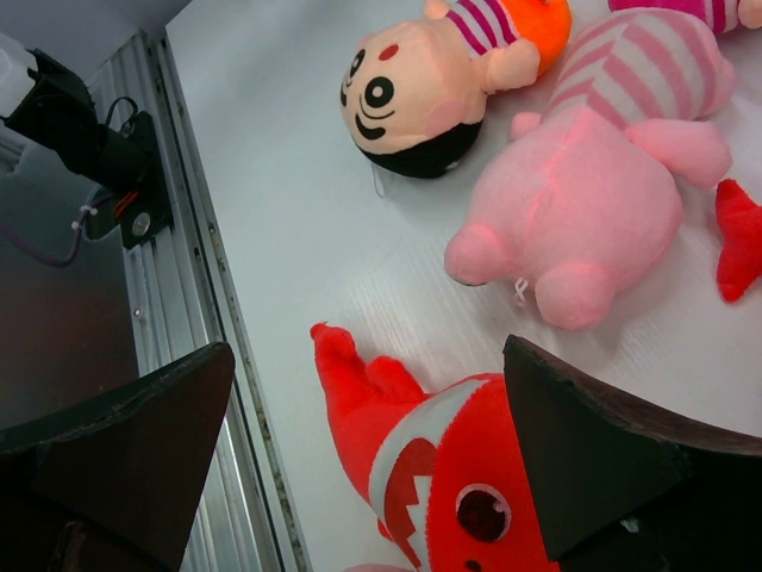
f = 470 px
Suppose the image is cut in two down the middle and only the left piece is saved. Is the pink animal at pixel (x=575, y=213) in the saved piece?
No
Going by the picture, should the pink animal be shifted right or left to make it more off-centre?
Right
If the two vertical halves of the frame changed places, would the red shark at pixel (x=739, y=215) be found to the right of the centre line?
No
Is the red shark closer to the image's right edge than to its left edge?
Yes
